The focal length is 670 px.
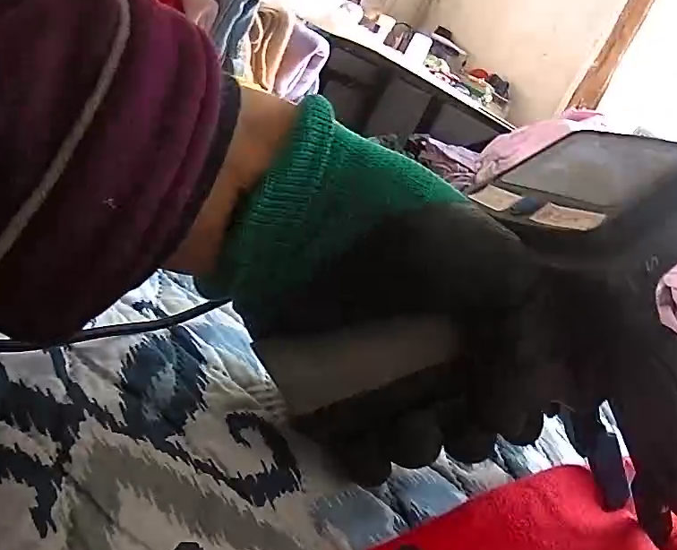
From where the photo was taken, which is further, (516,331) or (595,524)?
(595,524)

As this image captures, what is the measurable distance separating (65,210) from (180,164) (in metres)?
0.034

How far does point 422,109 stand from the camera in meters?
2.383

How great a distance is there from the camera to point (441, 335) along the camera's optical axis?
221mm

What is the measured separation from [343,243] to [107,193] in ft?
0.258

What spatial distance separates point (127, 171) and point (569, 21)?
2278 mm

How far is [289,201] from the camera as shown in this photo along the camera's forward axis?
20.5 cm

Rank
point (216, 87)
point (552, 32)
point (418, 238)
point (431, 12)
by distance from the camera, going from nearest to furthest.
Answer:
point (216, 87) → point (418, 238) → point (552, 32) → point (431, 12)

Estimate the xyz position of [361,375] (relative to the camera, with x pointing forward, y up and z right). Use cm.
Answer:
(22.2, -3.4, 0.8)

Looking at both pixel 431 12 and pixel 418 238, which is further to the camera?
pixel 431 12

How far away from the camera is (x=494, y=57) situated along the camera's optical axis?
7.434 ft

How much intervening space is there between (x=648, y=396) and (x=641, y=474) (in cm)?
4.2

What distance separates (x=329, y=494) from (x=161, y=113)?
14.2 cm

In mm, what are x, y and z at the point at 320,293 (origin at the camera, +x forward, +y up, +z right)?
(217, -6, -6)

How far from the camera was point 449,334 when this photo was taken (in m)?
0.221

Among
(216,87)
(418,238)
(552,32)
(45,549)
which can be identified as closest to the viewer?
(45,549)

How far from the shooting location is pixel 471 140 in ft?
7.344

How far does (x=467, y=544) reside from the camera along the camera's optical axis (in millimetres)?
207

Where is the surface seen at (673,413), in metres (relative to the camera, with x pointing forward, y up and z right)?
(0.225, -0.047, 0.127)

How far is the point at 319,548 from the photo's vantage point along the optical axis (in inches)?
7.92

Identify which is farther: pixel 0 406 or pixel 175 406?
pixel 175 406

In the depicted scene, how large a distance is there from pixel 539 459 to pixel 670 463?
107 mm

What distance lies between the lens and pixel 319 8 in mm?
1542
